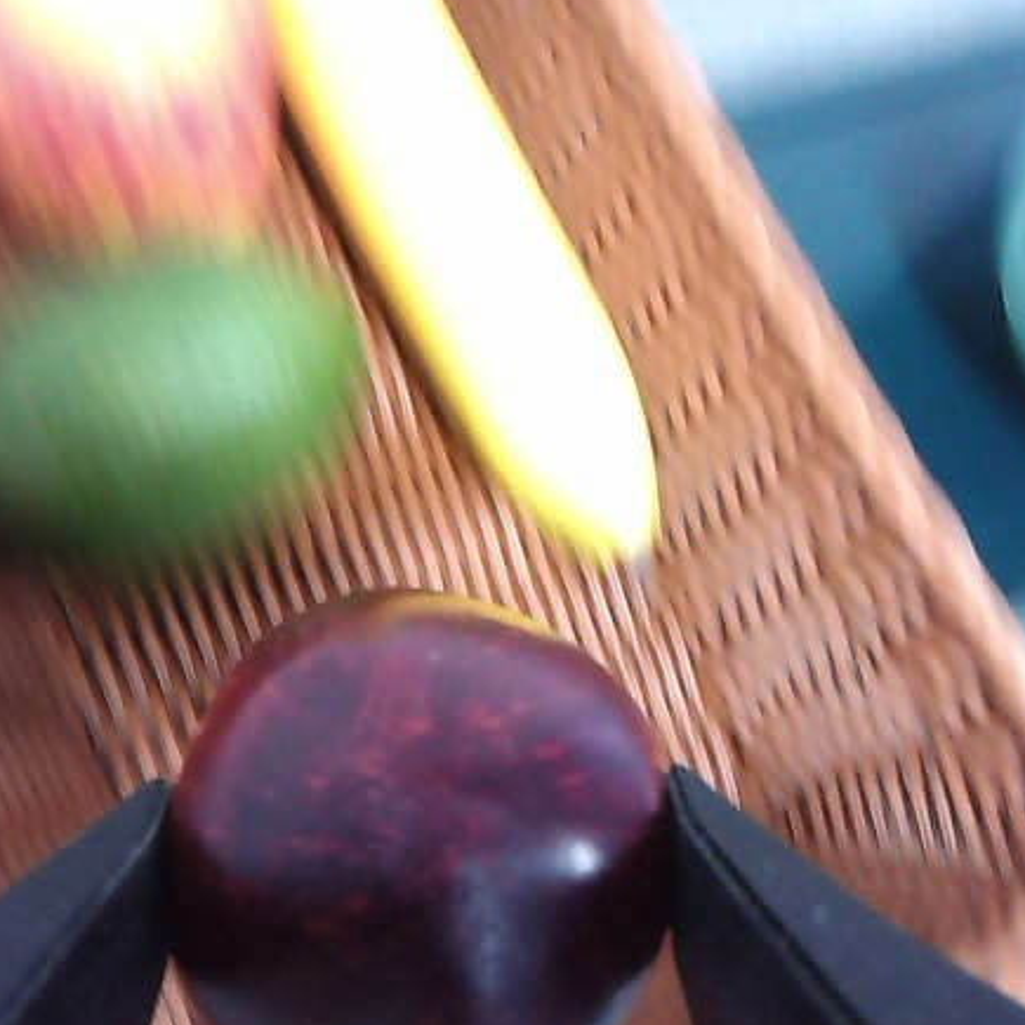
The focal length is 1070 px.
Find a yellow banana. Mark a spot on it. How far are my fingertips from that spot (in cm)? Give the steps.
Where the fingertips would meet: at (431, 805), depth: about 12.3 cm
Yellow banana: at (465, 250), depth: about 22.5 cm
Forward = object depth - fingertip depth = 22.5 - 12.3 = 10.2 cm
Right of the fingertips: about 0.8 cm
Down from the fingertips: about -9.2 cm
Straight-line distance = sqrt(forward^2 + right^2 + down^2) = sqrt(10.2^2 + 0.8^2 + (-9.2)^2) = 13.8 cm
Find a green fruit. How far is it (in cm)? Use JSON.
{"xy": [151, 404], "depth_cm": 18.8}
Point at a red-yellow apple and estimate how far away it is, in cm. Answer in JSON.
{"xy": [102, 88], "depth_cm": 19.4}
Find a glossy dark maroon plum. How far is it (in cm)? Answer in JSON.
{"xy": [422, 842], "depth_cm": 9.9}
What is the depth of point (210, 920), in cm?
10.4
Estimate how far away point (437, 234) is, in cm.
22.6
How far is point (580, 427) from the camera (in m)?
0.216
